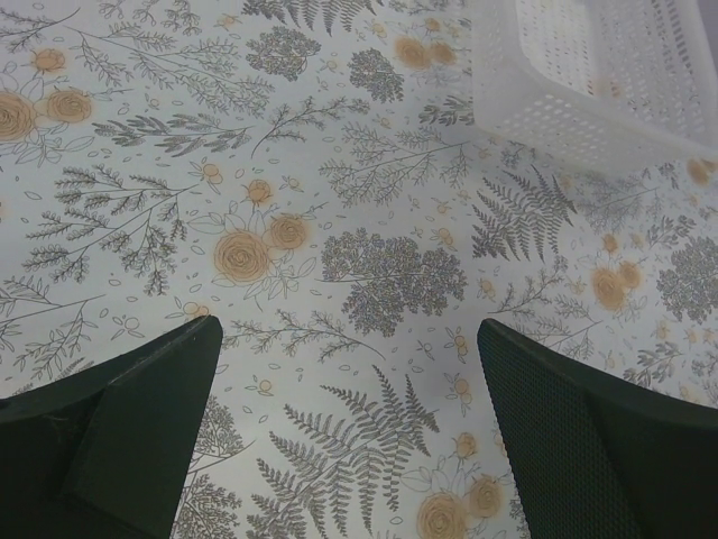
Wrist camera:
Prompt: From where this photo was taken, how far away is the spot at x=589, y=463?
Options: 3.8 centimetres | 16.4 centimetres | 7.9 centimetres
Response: 7.9 centimetres

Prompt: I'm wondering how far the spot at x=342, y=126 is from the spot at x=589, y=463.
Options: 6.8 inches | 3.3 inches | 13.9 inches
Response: 13.9 inches

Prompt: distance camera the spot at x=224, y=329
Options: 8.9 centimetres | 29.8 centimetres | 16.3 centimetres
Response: 29.8 centimetres

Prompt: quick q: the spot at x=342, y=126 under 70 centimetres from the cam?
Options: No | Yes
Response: Yes

